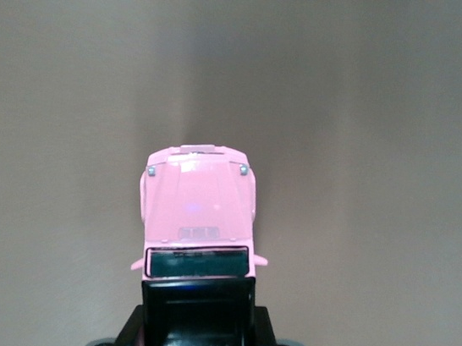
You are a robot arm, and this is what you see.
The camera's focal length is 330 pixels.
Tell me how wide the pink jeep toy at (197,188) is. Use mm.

Roughly 49 mm.

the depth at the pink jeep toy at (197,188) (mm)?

Roughly 139 mm.

